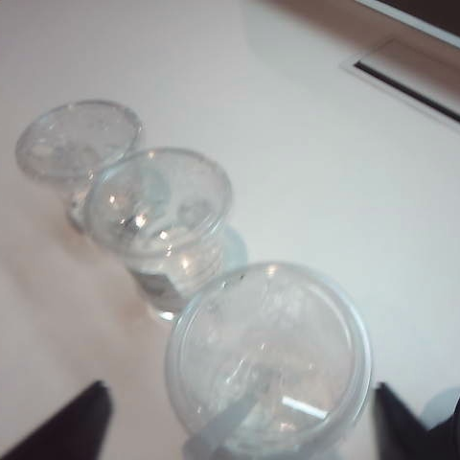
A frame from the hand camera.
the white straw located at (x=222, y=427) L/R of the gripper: left
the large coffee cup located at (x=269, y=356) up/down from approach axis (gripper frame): 7 cm down
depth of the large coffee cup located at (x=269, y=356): 19 cm
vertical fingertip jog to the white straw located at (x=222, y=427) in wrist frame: 8 cm down
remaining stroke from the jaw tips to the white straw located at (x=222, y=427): 5 cm
